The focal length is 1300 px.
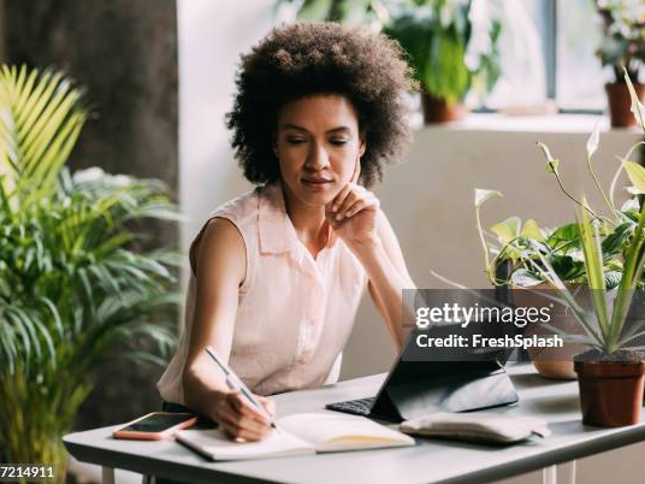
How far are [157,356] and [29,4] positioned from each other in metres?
1.47

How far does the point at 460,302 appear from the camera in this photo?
2.83m

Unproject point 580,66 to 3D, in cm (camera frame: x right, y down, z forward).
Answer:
(94, -64, 470)

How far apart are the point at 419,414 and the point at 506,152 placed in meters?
2.03

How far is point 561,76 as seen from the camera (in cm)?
475

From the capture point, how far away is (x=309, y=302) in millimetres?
2850

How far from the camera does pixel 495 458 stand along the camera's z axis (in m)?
2.08

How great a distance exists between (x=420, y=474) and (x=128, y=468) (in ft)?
1.66

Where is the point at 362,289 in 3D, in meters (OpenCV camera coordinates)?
(0.09, 0.11, 3.00)

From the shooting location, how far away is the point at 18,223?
4.03 m

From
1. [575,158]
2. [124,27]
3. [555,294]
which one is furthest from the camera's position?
[124,27]

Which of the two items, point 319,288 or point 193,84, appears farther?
point 193,84

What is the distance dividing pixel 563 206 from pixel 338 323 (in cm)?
140

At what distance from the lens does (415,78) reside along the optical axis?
14.6 feet

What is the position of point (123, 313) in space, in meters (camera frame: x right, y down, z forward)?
(-0.66, 0.24, 4.32)

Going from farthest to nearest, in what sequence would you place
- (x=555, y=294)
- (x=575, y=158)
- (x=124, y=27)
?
(x=124, y=27)
(x=575, y=158)
(x=555, y=294)

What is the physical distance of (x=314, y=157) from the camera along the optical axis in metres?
2.74

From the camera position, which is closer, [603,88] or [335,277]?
[335,277]

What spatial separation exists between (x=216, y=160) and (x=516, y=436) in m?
2.83

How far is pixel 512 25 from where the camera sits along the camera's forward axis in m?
4.46

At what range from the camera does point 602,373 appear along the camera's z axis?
2.27 m

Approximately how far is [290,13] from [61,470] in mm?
1887

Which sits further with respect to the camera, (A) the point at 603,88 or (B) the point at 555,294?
(A) the point at 603,88
